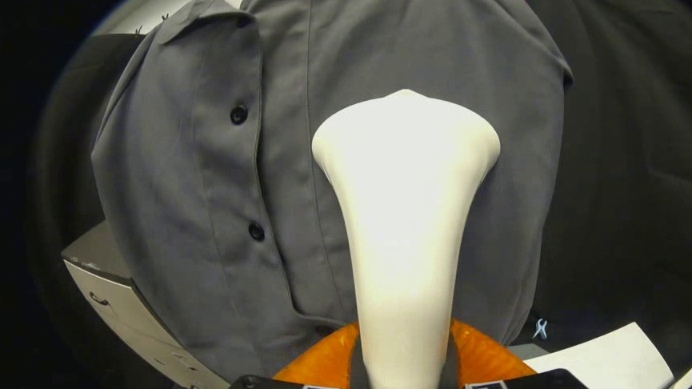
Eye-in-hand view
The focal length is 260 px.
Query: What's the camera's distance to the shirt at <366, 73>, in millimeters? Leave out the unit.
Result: 154
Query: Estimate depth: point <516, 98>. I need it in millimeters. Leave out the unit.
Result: 129
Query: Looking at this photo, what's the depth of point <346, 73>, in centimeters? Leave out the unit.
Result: 15.5
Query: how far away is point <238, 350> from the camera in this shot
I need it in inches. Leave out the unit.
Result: 8.5
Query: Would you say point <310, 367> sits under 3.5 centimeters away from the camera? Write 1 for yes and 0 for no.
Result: 0
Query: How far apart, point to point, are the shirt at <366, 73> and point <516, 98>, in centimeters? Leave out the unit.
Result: 10.1
